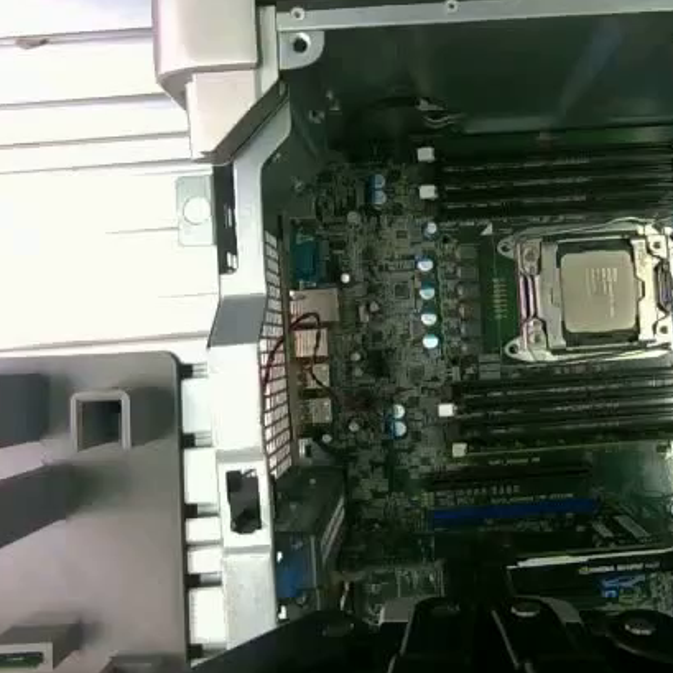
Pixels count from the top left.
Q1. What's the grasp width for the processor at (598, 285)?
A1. 4.1 cm

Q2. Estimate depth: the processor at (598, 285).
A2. 35.3 cm

